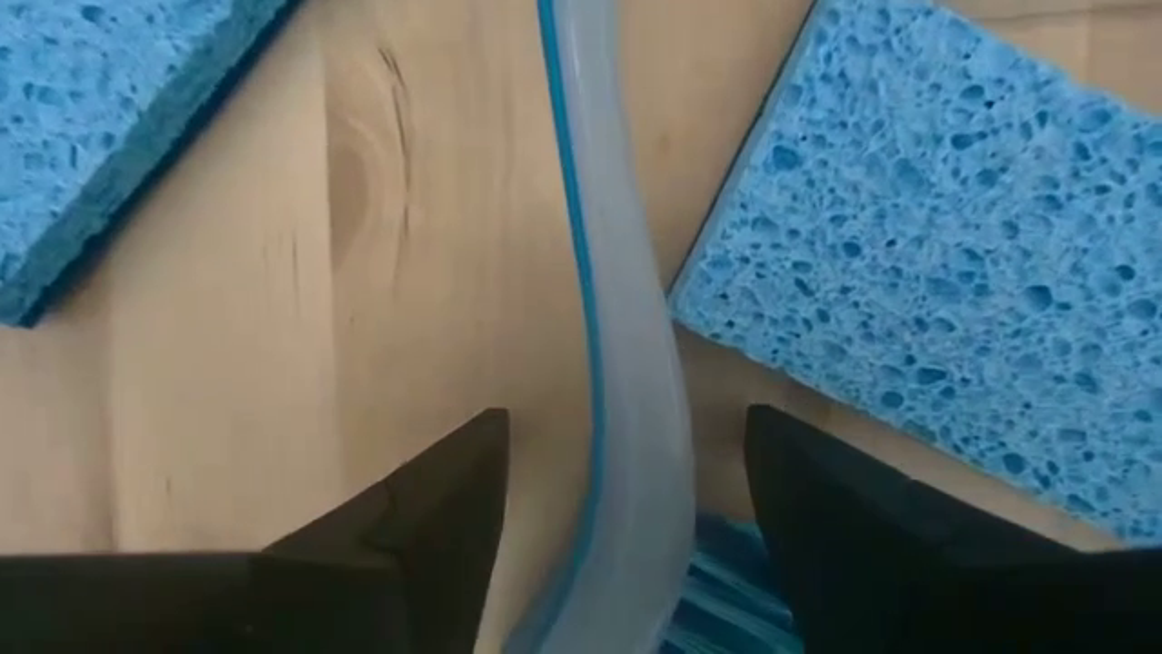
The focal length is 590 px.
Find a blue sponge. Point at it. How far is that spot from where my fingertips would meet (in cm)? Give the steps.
Where the fingertips would meet: pixel (633, 430), depth ≈ 10.9 cm
Blue sponge: pixel (926, 262), depth ≈ 9.5 cm
Forward = object depth - fingertip depth = 9.5 - 10.9 = -1.4 cm
Right of the fingertips ≈ 4.6 cm
Down from the fingertips ≈ -3.0 cm
Distance = √(forward² + right² + down²) = √((-1.4)² + 4.6² + (-3.0)²) = 5.7 cm
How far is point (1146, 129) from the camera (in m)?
0.092
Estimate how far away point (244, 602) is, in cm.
3.5
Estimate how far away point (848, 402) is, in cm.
9.8
